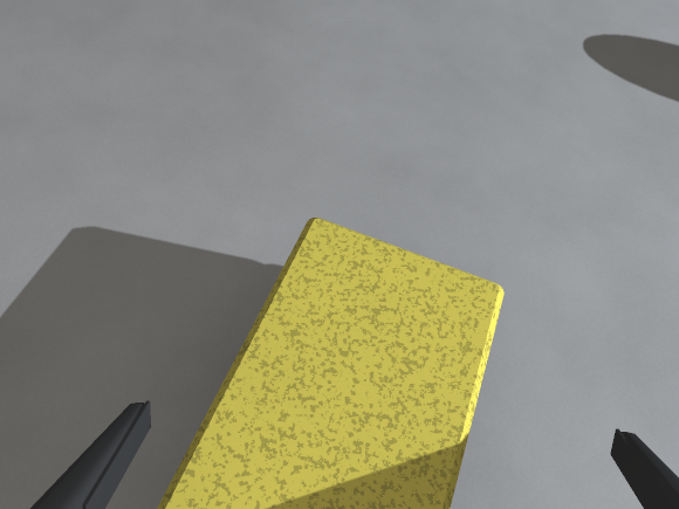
What distance separates the sponge at (341, 400) from the camera?
=> 15.0 centimeters.
What distance separates the surface at (262, 35) from the camera?
=> 27.1 centimeters.
What distance separates the surface at (528, 461) from the camera?
=> 17.8 centimeters.
